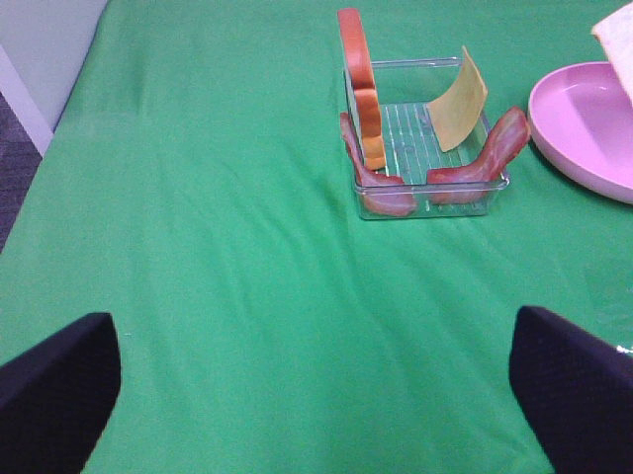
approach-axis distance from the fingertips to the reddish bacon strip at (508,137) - 31.4 centimeters
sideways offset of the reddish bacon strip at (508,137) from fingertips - 17.2 centimeters to the right
